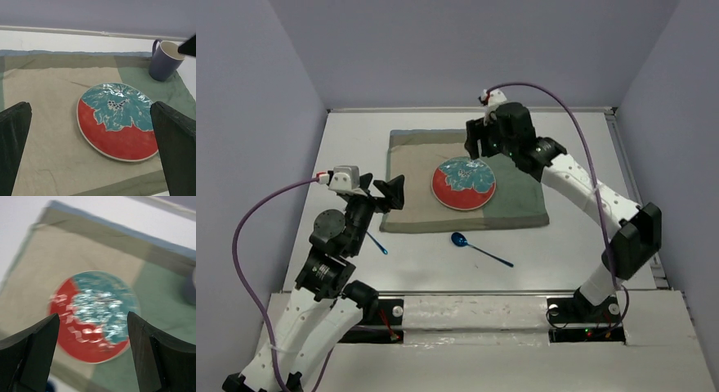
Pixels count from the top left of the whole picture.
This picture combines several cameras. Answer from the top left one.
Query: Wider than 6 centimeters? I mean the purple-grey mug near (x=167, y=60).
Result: yes
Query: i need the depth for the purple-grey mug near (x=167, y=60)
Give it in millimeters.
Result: roughly 602 millimeters
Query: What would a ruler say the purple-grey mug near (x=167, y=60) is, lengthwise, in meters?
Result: roughly 0.118 meters
